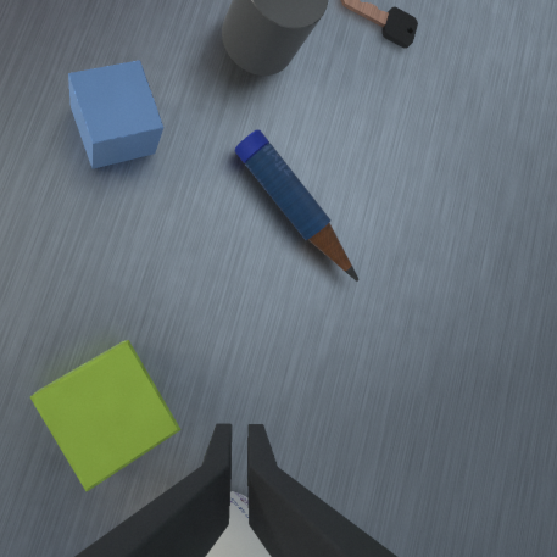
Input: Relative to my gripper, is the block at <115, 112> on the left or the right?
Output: left
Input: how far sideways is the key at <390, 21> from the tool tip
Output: right by 89 mm
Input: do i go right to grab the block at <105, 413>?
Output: no
